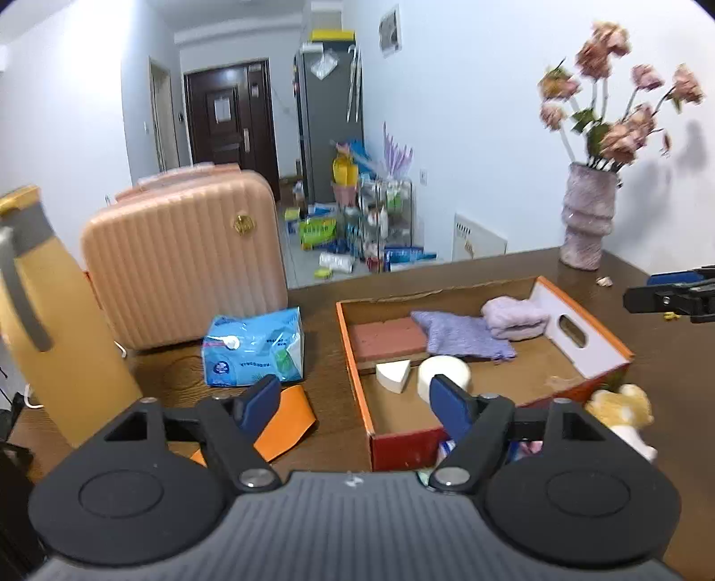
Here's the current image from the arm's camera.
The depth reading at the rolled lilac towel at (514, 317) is 437 mm.
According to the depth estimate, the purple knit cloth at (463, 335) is 424 mm from the camera.
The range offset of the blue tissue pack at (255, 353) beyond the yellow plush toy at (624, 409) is 144 mm.
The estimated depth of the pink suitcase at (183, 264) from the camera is 423 mm.
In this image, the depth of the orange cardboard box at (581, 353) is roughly 382 mm.
